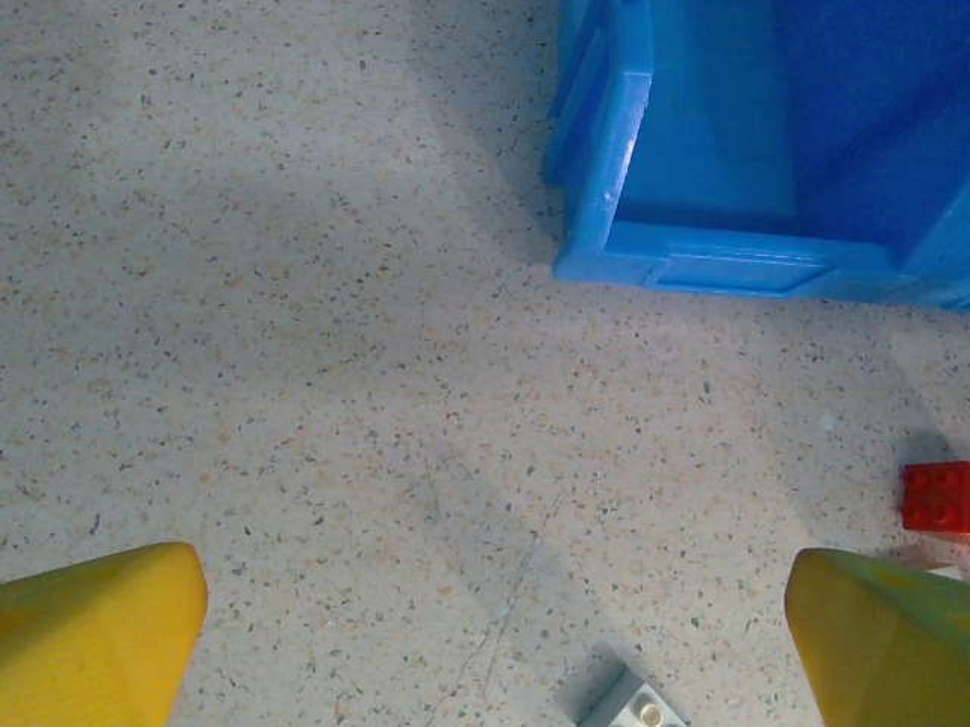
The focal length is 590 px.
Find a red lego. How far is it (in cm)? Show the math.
Position in the image: (937, 497)
Edge pixels: (935, 464), (935, 532)
Span in the image = 532 - 464 = 68 px
Physical span ≈ 3.0 cm
Distance = focal length × physical span / span in the image = 590 × 3.0 / 68 = 26.0 cm
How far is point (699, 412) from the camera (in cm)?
27.7
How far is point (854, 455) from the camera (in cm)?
28.3
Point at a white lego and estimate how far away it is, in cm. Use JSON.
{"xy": [629, 705], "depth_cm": 22.6}
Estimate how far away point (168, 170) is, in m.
0.268
